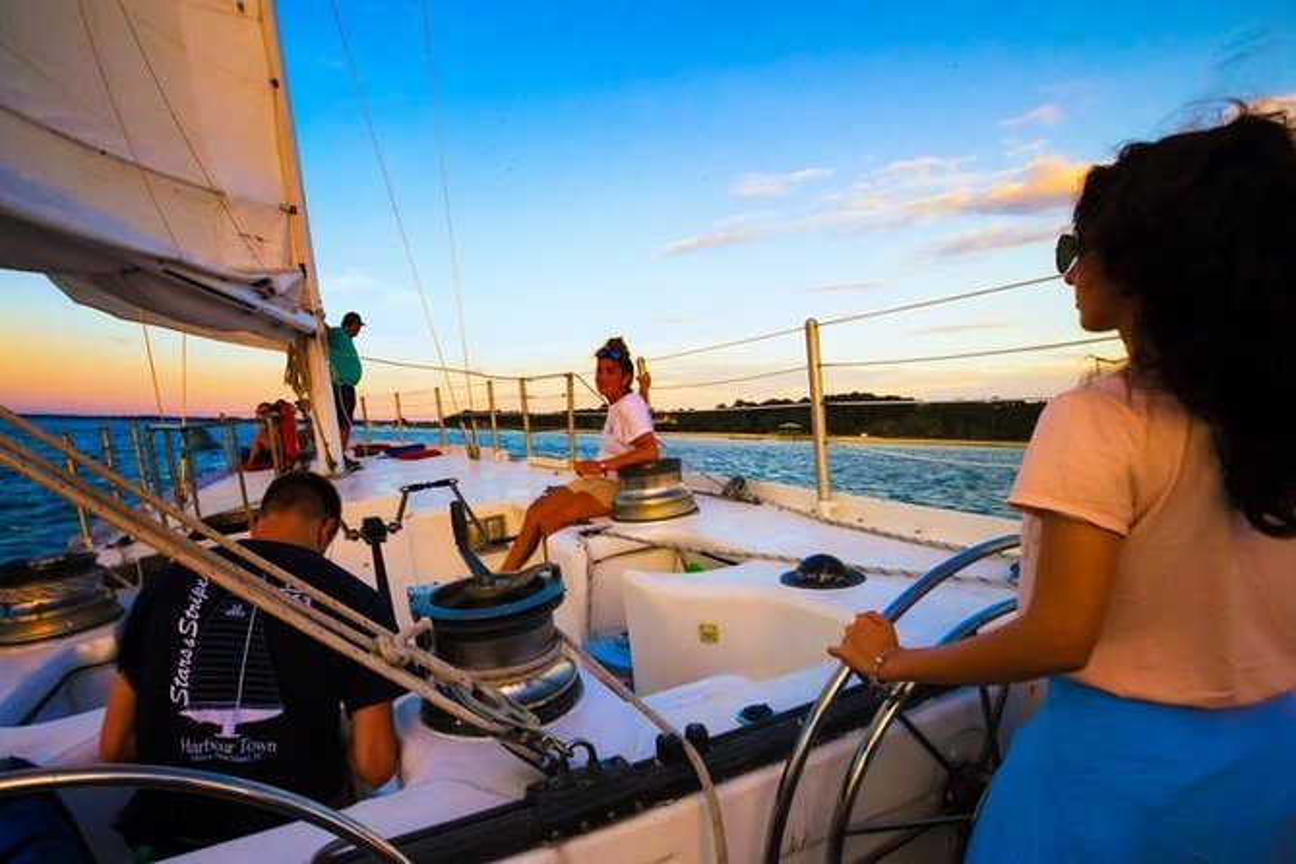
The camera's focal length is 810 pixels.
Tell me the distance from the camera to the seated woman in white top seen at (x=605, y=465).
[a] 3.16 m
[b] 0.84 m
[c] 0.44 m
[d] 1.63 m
a
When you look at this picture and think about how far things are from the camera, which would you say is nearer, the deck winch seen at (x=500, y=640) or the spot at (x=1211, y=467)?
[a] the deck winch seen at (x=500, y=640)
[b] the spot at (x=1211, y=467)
b
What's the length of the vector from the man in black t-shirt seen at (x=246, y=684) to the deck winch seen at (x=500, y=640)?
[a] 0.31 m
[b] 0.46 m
b
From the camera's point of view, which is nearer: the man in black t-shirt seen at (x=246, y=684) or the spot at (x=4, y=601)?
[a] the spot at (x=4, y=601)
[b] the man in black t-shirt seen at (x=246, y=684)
b
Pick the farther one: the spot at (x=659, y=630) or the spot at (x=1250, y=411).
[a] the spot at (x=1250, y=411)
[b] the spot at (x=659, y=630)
b
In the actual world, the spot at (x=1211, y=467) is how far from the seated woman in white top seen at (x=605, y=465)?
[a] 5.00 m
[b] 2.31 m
b
